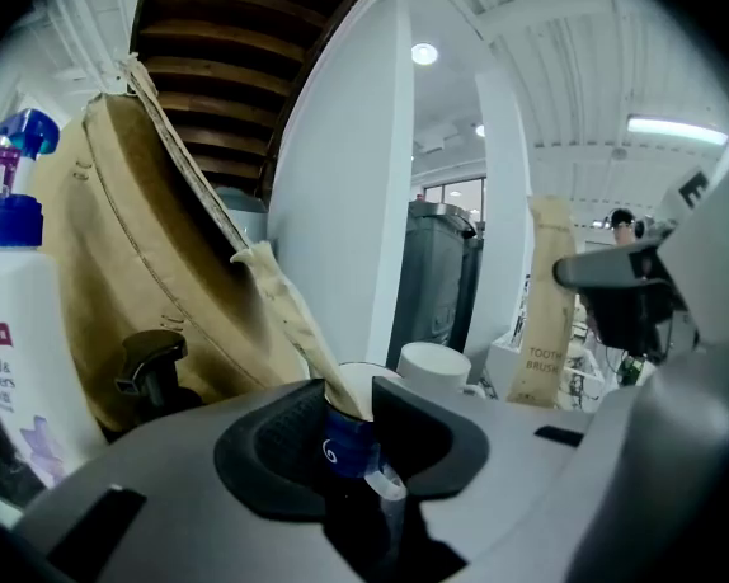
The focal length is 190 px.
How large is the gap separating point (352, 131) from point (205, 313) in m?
0.848

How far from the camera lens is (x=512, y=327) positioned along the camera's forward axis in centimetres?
94.2

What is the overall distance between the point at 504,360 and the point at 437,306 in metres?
0.352

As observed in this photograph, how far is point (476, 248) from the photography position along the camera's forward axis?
4.108 feet

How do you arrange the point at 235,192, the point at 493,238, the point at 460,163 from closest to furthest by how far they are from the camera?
the point at 235,192 → the point at 493,238 → the point at 460,163

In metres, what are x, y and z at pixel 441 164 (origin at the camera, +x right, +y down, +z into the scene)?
(2.502, -4.018, 5.260)

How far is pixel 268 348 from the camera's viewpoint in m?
0.174

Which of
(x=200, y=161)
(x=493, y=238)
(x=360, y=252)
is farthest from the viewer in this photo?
(x=200, y=161)

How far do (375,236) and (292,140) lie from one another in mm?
1535

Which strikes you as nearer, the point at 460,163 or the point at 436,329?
the point at 436,329

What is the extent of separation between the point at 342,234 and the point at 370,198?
0.179 m

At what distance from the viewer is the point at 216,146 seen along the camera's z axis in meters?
1.070

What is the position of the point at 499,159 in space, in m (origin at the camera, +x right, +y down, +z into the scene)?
(0.843, -0.800, 0.908)

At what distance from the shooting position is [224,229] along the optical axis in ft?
0.305

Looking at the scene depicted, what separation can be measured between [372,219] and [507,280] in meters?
0.886

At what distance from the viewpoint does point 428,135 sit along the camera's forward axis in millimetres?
4436

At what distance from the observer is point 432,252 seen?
77.2 centimetres

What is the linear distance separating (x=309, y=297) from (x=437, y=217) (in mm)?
691

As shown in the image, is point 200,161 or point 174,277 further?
point 200,161

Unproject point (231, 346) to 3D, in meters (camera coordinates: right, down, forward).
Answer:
(-0.110, 0.046, 0.135)

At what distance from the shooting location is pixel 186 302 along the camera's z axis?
0.102 metres

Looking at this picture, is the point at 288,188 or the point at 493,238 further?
the point at 288,188

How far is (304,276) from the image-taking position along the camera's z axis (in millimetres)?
978
